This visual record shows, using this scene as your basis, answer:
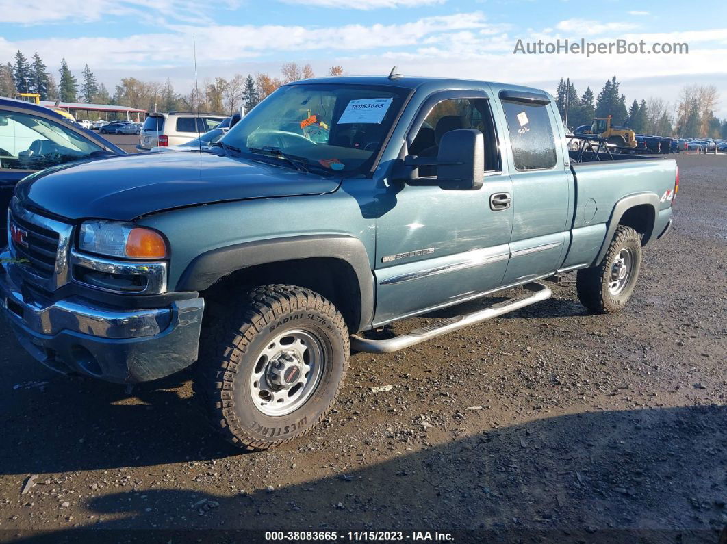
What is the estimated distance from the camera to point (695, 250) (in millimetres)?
9367

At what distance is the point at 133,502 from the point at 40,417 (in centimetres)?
109

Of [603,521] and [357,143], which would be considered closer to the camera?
[603,521]

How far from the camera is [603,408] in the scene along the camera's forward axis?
4.04 meters

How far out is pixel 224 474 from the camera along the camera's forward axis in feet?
10.2

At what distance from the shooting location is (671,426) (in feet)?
12.6

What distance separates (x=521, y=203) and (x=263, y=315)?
2.23 meters

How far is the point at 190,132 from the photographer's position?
17984 mm

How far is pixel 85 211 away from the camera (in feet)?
9.39

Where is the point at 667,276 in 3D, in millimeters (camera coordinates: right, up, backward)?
(3815, -60, -7652)

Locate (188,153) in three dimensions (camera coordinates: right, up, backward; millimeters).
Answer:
(-1156, 782, -4023)

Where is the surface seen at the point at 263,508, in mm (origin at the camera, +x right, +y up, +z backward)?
(-468, -1110, -2863)

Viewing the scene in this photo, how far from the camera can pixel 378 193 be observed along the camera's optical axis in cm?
353

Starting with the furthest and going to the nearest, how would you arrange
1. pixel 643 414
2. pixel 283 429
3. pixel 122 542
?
pixel 643 414, pixel 283 429, pixel 122 542

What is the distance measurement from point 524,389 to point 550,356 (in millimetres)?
731

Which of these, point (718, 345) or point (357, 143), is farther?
point (718, 345)

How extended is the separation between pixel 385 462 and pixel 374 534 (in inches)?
23.8

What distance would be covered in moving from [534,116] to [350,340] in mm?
2378

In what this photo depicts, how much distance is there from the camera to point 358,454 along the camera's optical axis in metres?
3.36

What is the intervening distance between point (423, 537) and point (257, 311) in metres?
1.32

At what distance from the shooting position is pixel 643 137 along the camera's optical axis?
44.6m

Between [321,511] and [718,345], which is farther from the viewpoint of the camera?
[718,345]

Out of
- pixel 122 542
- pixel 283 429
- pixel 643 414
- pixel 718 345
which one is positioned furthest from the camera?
pixel 718 345
